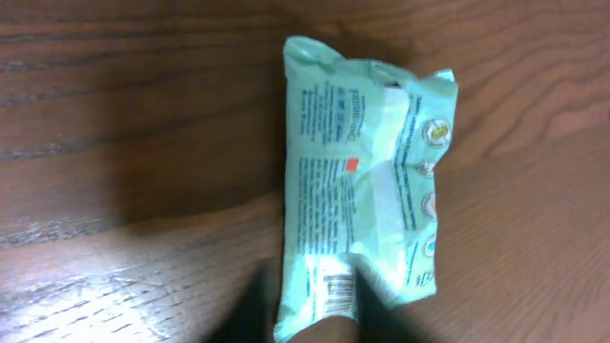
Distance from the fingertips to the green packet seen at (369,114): 2.7 inches.
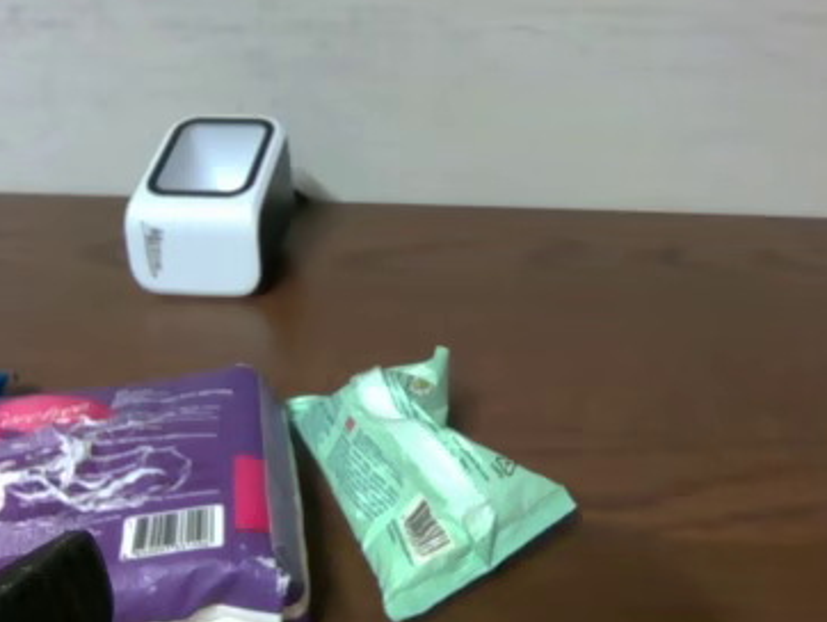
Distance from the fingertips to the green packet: 7.6 inches.
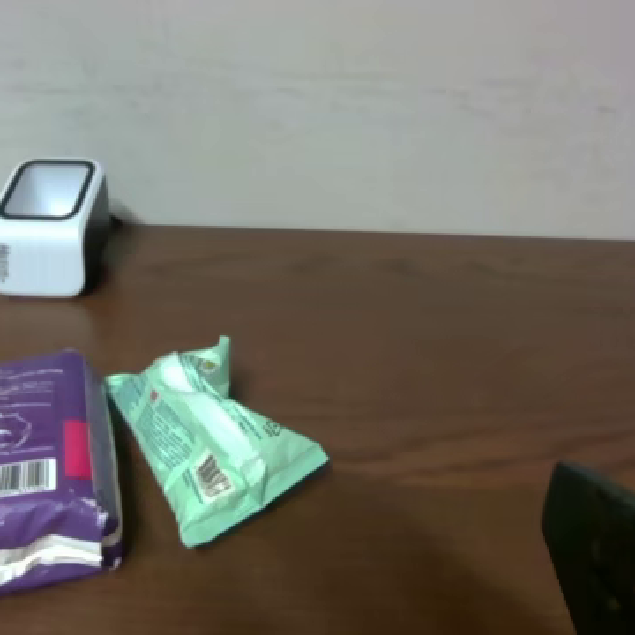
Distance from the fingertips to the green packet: 7.7 inches.
